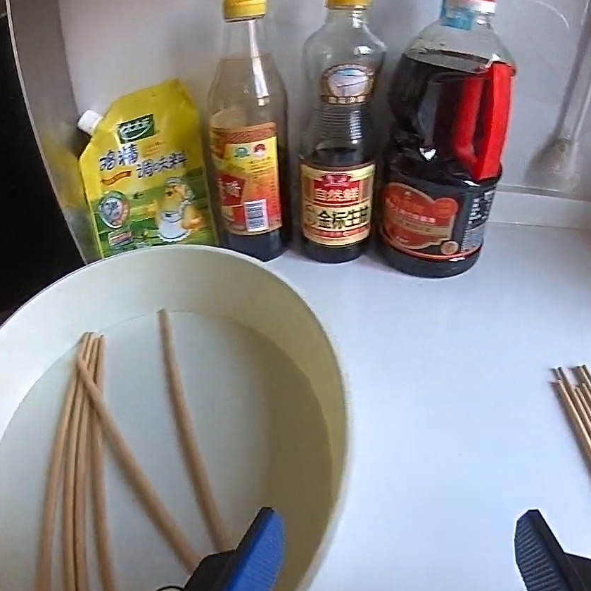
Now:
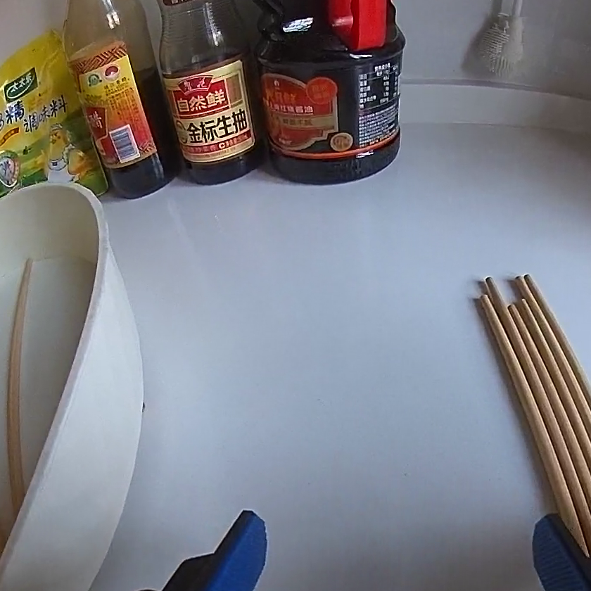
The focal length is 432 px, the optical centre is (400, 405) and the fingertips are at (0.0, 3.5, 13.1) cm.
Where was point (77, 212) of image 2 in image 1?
[229, 276]
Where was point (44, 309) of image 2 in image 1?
[202, 360]
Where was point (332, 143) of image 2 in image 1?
[442, 248]
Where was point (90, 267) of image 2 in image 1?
[245, 329]
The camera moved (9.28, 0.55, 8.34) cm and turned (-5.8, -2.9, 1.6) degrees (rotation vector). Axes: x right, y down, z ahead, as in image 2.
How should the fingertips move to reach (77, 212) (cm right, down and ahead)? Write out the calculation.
In image 1: (229, 276)
Lens distortion: too large to triangulate
Estimated depth ≈ 17.1 cm
Right of the camera ≈ -17.9 cm
Down from the camera ≈ -10.6 cm
Offset = (right, down, depth) - fingertips = (-17.9, -10.6, 17.1) - (0.0, 3.5, 13.1) = (-17.9, -14.1, 4.0) cm
Is that point where the fingertips would close? no
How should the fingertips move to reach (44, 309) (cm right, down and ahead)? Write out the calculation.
In image 1: (202, 360)
Lens distortion: too large to triangulate
Estimated depth ≈ 19.1 cm
Right of the camera ≈ -21.6 cm
Down from the camera ≈ -5.8 cm
Offset = (right, down, depth) - fingertips = (-21.6, -5.8, 19.1) - (0.0, 3.5, 13.1) = (-21.6, -9.3, 6.0) cm
Is that point where the fingertips would close? no
